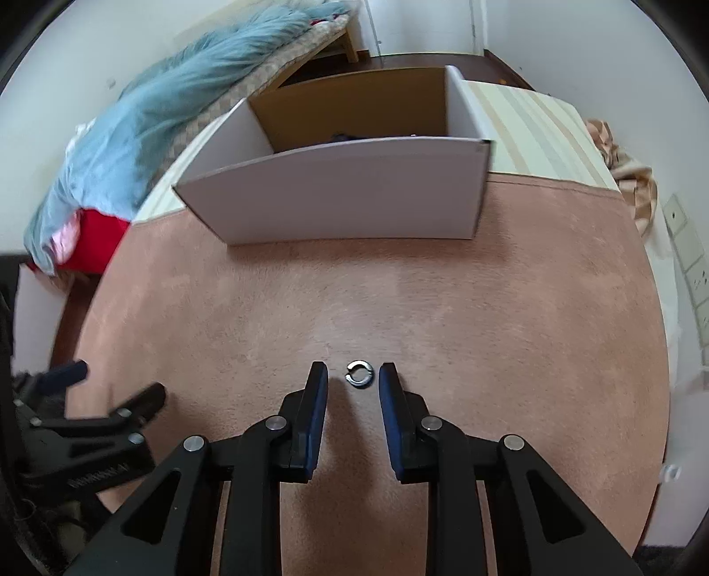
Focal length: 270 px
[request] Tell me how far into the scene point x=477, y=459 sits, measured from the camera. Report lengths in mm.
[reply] 61
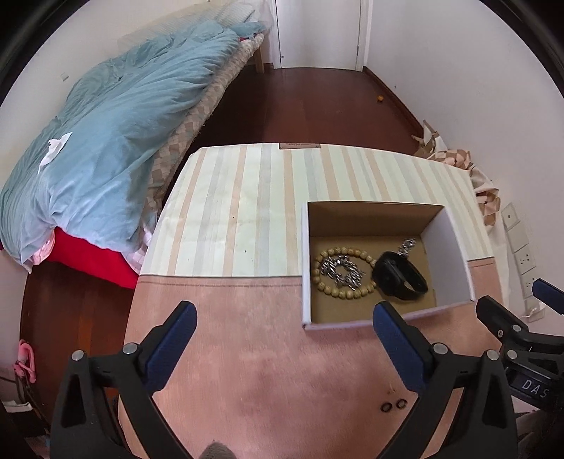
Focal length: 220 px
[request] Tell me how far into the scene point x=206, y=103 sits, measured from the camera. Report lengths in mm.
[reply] 528
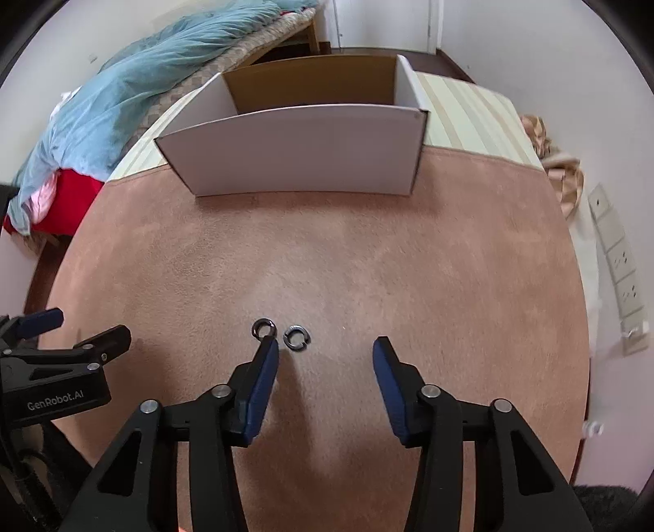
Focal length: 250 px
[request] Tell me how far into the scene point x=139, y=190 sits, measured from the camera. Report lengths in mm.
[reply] 217
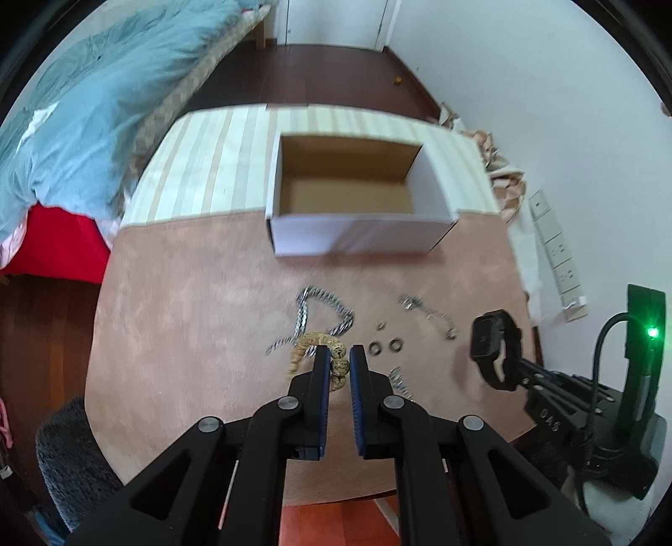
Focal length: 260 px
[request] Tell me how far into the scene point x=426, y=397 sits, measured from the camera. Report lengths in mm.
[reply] 236
